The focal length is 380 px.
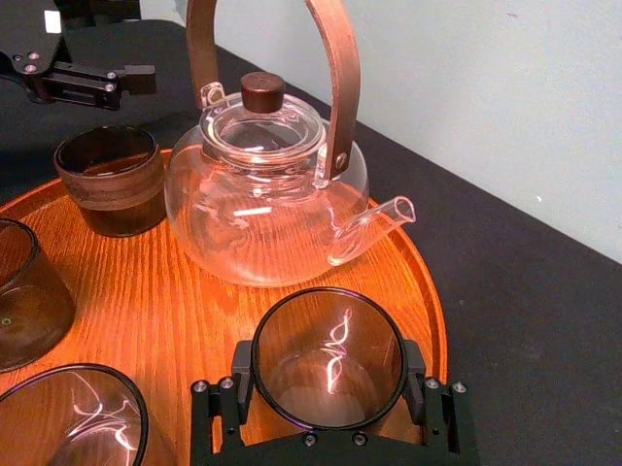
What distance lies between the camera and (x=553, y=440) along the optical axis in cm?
20.6

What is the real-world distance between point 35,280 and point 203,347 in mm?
97

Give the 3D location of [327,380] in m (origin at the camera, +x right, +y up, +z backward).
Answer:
(0.007, -0.074, -0.199)

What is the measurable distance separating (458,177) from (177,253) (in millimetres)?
278

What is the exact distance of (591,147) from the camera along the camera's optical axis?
0.29m

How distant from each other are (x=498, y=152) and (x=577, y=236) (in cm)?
10.1

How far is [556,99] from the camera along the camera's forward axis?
299mm

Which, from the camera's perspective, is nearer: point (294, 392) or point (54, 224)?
point (294, 392)

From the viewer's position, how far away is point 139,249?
286 millimetres

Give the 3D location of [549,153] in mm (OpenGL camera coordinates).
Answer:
(199, 72, -320)

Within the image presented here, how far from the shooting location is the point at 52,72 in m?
0.24

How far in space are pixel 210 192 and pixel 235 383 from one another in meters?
0.12

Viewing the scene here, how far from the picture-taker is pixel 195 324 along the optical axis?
9.57 inches

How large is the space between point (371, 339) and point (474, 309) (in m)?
0.12

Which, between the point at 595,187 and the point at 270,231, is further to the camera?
the point at 595,187

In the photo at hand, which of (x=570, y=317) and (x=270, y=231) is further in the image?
(x=570, y=317)

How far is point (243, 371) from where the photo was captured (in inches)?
6.35

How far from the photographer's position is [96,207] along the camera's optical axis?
10.58 inches

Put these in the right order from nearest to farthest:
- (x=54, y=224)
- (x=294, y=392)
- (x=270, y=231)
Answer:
(x=294, y=392), (x=270, y=231), (x=54, y=224)

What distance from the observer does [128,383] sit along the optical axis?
0.497 feet

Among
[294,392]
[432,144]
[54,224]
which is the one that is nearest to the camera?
[294,392]

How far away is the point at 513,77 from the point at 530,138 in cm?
5.3

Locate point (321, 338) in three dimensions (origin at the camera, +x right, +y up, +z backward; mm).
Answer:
(4, -53, -203)
